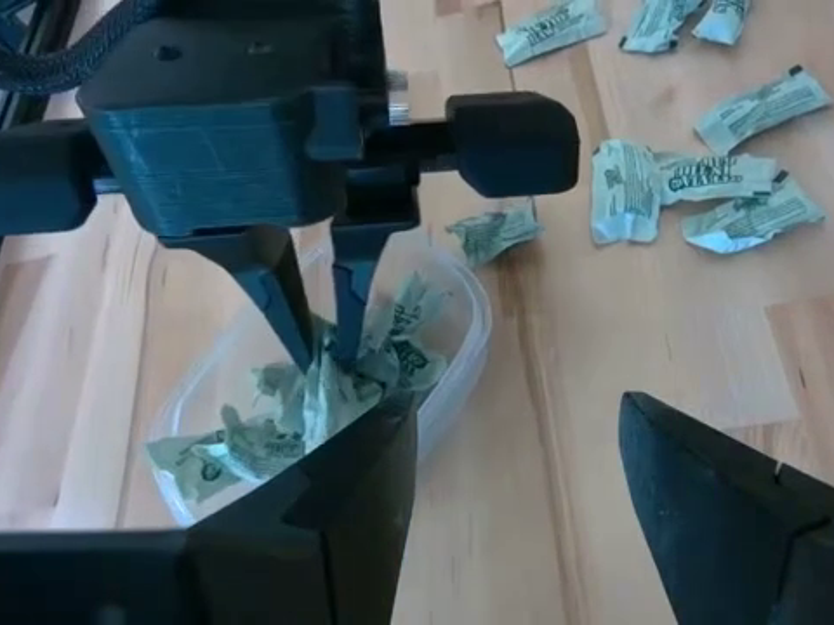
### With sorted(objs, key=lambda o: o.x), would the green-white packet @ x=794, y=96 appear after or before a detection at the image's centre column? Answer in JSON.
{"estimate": "after"}

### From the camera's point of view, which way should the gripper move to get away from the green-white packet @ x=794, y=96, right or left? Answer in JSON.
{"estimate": "left"}

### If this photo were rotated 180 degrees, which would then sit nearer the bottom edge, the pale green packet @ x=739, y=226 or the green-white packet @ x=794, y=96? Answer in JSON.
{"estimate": "the green-white packet"}

